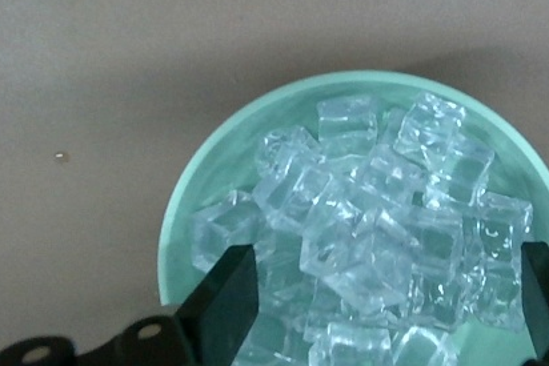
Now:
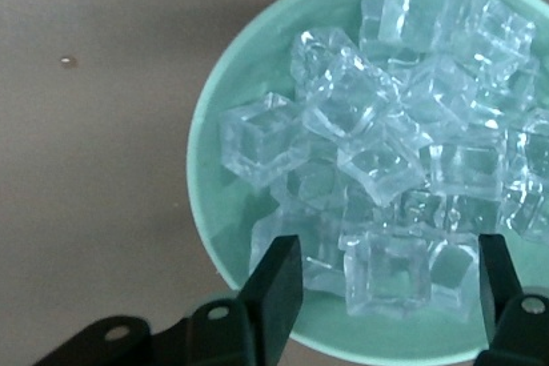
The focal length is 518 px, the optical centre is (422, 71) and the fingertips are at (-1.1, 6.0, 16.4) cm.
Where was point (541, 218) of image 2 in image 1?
[502, 302]
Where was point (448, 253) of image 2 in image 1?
[414, 342]
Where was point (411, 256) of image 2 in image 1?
[375, 347]
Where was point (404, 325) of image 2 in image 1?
out of view
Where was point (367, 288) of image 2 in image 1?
out of view
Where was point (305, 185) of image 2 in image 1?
[273, 276]
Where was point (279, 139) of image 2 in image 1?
[245, 234]
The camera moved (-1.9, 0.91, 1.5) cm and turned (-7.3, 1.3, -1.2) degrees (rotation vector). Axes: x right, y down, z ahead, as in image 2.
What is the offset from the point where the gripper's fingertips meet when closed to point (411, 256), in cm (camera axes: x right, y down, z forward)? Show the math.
Match in image 1: (375, 347)
Lens distortion: small
Corrected for the turn = (375, 347) rotated by (7.3, -1.3, 1.2) degrees = (361, 267)
Shift in x = 361 - 411 = -50 px
Pixels from centre = 361 - 422 = -61 px
Depth = (focal length * move right - pixels from centre * move ahead) / shift = (518 * (-1.9) - (-61) * 1.5) / (-50) = (-984.2 - (-91.5)) / (-50) = -892.7 / (-50) = 17.9 cm
Right of the camera = (x - centre x) * depth / focal length = (411 - 422) * 17.9 / 518 = -0.4 cm
Down from the camera = (y - centre y) * depth / focal length = (256 - 71) * 17.9 / 518 = 6.4 cm
From the fingertips = (right, down, depth) - fingertips = (-0.4, 6.4, 17.9) - (-1.1, 6.0, 16.4) = (0.7, 0.4, 1.5) cm
Between the fingers? maybe
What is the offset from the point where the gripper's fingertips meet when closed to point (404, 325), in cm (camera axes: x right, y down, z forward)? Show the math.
Match in image 1: out of view, so can't triangulate
Depth by eye ~ 18.0 cm
Right of the camera = (x - centre x) * depth / focal length = (404 - 422) * 18.0 / 518 = -0.6 cm
Down from the camera = (y - centre y) * depth / focal length = (325 - 71) * 18.0 / 518 = 8.8 cm
From the fingertips = (right, down, depth) - fingertips = (-0.6, 8.8, 18.0) - (-1.1, 6.0, 16.4) = (0.5, 2.8, 1.6) cm
Between the fingers? no
